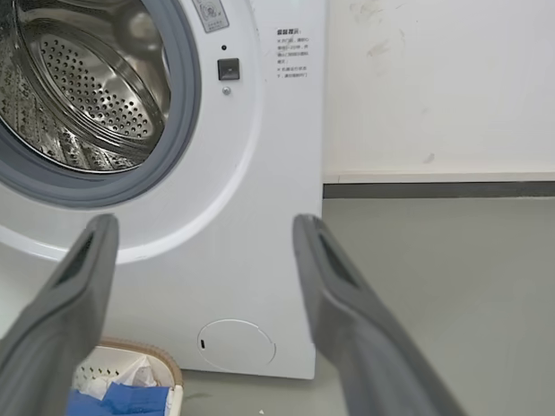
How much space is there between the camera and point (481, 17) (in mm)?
975

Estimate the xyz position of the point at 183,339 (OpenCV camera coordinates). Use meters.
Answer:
(-0.138, 0.193, 0.639)

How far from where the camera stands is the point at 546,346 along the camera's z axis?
30.34 inches

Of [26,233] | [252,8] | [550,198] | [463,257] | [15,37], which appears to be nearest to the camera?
[252,8]

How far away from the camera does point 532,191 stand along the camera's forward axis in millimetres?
1164

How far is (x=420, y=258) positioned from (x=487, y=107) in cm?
38.1

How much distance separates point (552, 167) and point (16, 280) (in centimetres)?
115.8

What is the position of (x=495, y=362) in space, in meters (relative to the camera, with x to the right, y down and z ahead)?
(0.330, 0.238, 0.743)

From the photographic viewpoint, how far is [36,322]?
73 mm

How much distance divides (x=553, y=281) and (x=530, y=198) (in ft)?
1.055

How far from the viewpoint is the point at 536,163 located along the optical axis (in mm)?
1126

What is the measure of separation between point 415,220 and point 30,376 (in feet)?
3.577

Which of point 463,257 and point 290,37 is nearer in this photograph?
point 290,37

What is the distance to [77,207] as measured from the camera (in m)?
0.547

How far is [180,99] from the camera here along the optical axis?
0.469 m

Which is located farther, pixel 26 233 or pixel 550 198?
pixel 550 198

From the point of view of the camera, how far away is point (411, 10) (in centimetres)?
97.6

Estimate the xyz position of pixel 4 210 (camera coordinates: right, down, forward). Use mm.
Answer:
(-371, 3, 552)

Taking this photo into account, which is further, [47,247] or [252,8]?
[47,247]

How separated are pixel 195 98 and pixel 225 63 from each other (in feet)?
0.167

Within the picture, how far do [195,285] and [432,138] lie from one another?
0.751m

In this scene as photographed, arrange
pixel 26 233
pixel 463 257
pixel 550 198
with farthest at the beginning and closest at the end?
pixel 550 198
pixel 463 257
pixel 26 233

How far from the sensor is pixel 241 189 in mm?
504
